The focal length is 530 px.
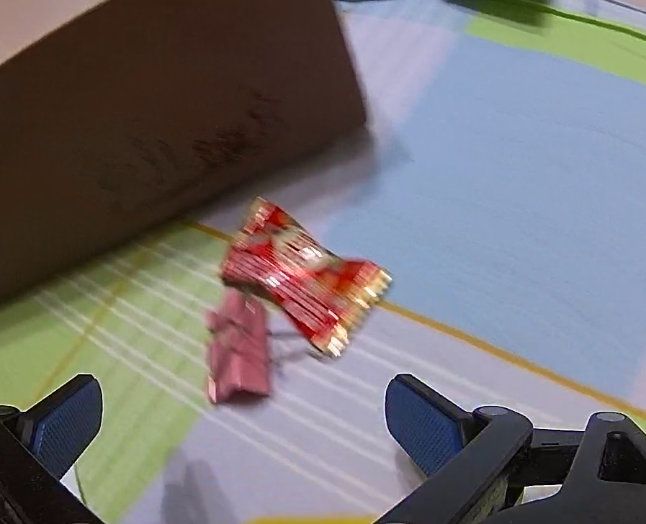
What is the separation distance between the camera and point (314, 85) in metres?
0.215

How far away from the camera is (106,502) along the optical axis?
0.650ft

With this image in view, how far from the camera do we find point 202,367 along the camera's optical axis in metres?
0.220

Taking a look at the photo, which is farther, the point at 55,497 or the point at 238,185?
the point at 238,185

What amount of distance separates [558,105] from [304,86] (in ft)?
0.426

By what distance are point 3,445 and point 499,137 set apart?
0.235m

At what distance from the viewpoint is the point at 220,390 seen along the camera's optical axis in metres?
0.207

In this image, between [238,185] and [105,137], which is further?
[238,185]

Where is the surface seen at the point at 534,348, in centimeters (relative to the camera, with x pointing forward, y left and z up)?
(19.5, -8.2, -3.3)

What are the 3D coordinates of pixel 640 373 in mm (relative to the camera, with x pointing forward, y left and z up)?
(180, -125, -43)

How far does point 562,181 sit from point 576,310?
0.061 metres

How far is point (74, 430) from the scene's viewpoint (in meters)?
0.103

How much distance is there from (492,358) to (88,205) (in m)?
0.184

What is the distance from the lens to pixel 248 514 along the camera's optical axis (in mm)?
187

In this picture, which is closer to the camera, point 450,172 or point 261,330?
point 261,330

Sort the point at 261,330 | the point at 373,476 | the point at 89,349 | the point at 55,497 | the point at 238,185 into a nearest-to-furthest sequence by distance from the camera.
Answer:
the point at 55,497
the point at 373,476
the point at 261,330
the point at 89,349
the point at 238,185

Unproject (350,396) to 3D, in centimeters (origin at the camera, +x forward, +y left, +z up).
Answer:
(20.2, -1.1, -5.1)

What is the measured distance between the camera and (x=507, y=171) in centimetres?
23.3

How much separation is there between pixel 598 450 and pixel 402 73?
236 millimetres

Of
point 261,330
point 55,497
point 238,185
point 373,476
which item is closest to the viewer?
point 55,497

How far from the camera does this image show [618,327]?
19.0 cm

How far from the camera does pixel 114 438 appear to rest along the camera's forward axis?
0.695 ft

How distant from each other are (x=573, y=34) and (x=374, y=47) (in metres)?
0.118
